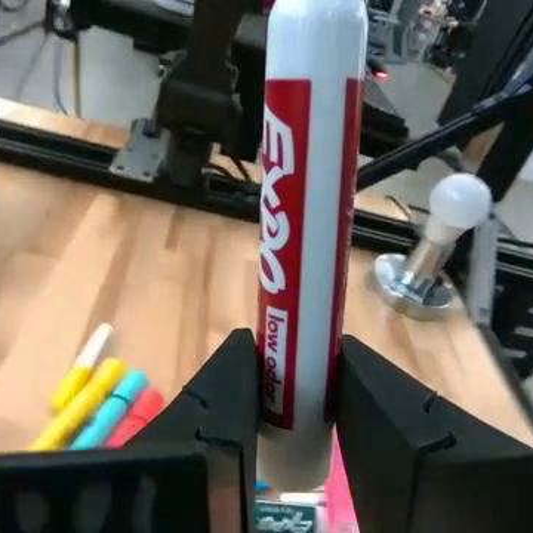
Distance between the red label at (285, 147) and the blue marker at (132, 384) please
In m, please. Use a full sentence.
distance from the red label at (285, 147) to the blue marker at (132, 384) is roughly 0.287 m
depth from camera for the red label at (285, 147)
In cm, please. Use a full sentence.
The z-distance from the camera to the red label at (285, 147) is 8.0 cm.
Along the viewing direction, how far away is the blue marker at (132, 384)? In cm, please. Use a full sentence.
The distance between the lens and the blue marker at (132, 384) is 33.4 cm.
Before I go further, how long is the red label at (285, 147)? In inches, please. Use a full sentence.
Judging from the image, the red label at (285, 147) is about 2.5 in long.
